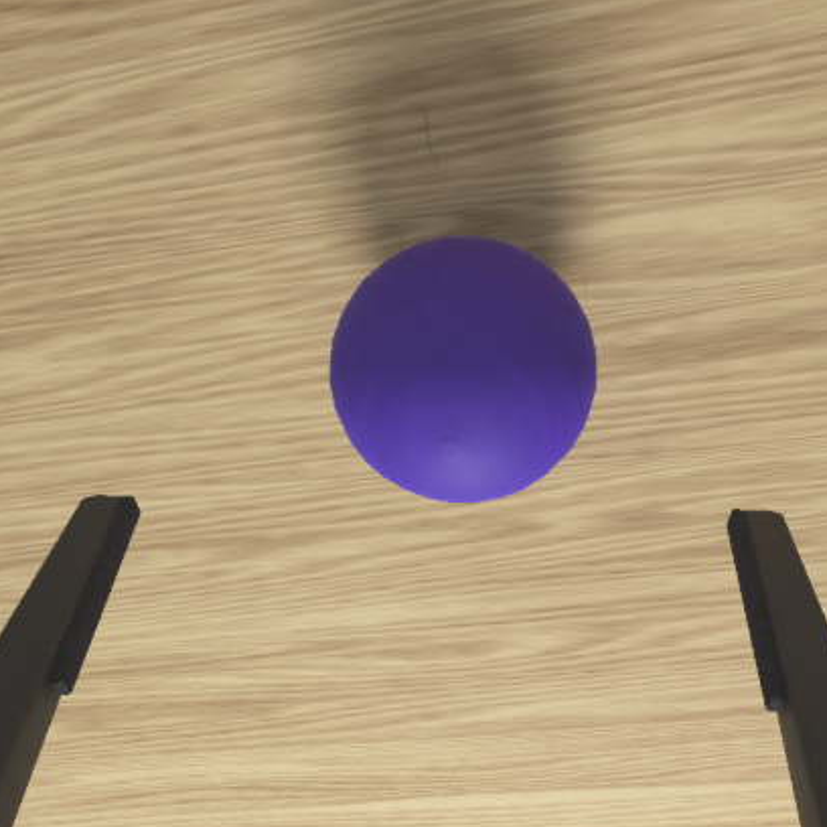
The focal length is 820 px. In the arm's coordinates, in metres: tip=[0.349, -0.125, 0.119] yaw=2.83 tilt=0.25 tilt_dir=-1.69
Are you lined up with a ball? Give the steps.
Ball: at (463, 369)
Going straight down, the gripper lands at: (458, 376)
Error right in the picture ≈ 0.001 m
Error up in the picture ≈ 0.001 m
Picture right, in the arm's axes = (cos(yaw), sin(yaw)) = (cos(2.83), sin(2.83)) = (-0.952, 0.307)
Picture up, in the arm's axes = (-sin(yaw), cos(yaw)) = (-0.307, -0.952)
Move = error right × picture right + error up × picture up = 0.001 × (-0.952, 0.307) + 0.001 × (-0.307, -0.952) = (-0.001, -0.001) m
New position = tip + move = (0.349, -0.125) + (-0.001, -0.001) = (0.348, -0.126) m
Distance to move = √((-0.001)² + (-0.001)²) = 0.001 m
Lined up (within 0.02 m)? 0.001 < 0.02, so yes
